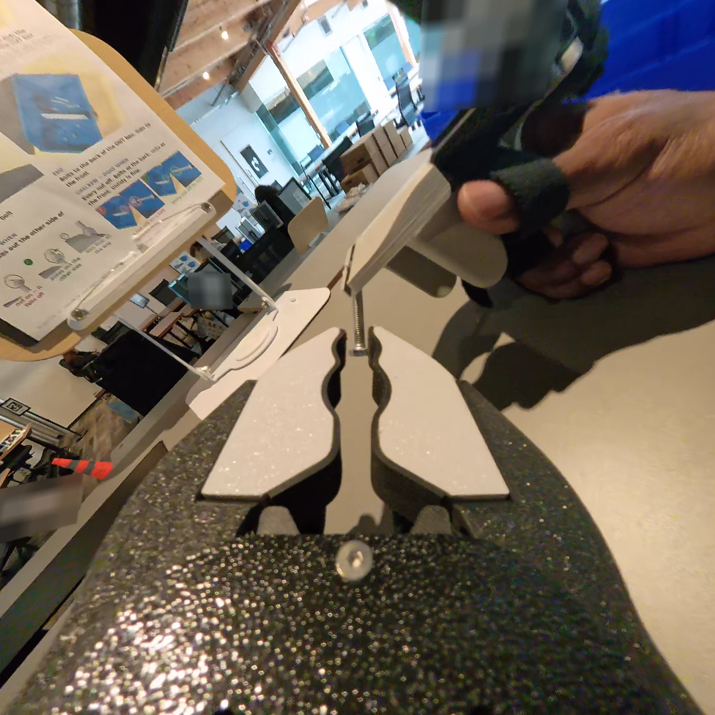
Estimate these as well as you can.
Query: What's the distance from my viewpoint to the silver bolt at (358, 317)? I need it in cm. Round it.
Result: 13 cm
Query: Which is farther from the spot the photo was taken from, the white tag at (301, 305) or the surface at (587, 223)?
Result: the white tag at (301, 305)
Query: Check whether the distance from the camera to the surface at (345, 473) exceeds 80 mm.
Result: yes
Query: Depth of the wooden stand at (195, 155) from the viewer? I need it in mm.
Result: 392 mm
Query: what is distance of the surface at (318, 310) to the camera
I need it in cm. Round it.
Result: 38 cm
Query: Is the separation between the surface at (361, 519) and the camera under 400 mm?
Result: yes
